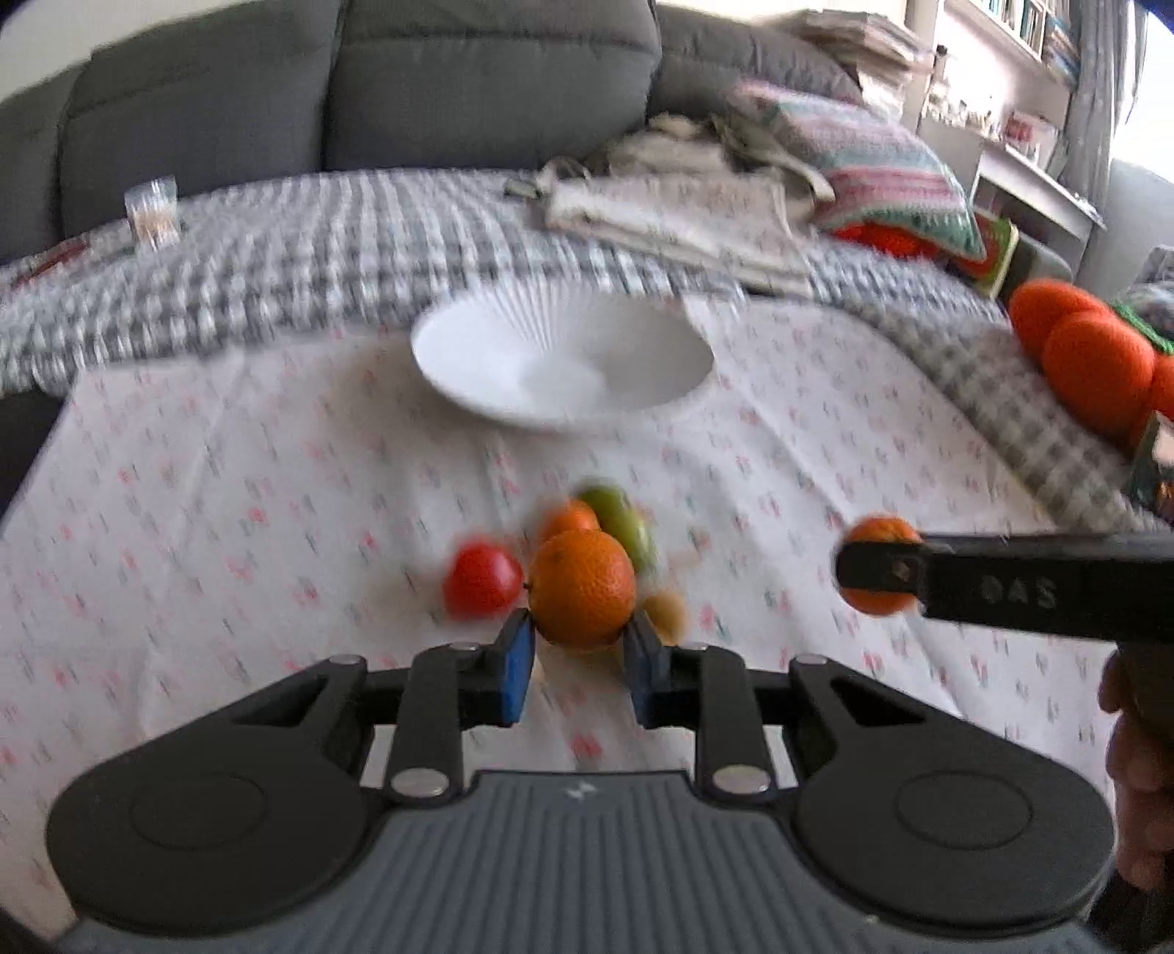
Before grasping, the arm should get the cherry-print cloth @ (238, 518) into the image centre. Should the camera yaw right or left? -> left
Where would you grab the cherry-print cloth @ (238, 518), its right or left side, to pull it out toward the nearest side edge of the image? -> left
